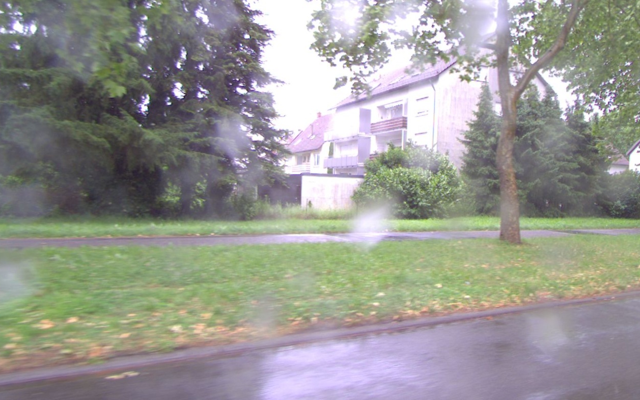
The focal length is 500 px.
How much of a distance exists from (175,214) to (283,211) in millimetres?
5581

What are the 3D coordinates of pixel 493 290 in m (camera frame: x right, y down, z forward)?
(2.59, 1.30, 7.35)

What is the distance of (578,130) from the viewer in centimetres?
3756

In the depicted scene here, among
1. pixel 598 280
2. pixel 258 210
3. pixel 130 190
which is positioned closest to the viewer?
pixel 598 280

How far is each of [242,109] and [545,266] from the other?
60.6 ft

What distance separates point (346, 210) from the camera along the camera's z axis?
27.7 metres

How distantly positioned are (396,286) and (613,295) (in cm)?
400

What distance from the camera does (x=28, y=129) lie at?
54.8 ft

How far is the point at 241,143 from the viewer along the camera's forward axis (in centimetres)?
2300

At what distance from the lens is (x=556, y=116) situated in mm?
37867

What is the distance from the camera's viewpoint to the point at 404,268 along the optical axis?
27.0 ft

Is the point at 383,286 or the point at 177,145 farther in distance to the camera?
the point at 177,145

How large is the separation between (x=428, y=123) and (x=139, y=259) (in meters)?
33.9

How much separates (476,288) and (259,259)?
3589mm

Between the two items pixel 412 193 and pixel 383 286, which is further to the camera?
pixel 412 193

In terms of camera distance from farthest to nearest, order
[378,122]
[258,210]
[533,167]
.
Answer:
1. [378,122]
2. [533,167]
3. [258,210]

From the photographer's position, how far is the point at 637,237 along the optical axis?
1509 cm

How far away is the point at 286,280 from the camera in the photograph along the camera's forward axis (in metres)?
7.16

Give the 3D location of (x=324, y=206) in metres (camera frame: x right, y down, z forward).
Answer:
(0.28, 0.35, 28.09)

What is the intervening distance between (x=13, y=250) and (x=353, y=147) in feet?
146

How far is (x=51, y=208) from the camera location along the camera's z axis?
20528 millimetres

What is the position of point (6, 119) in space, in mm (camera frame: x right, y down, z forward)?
(-9558, -2359, 15908)

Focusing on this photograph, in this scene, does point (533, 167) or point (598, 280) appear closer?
point (598, 280)
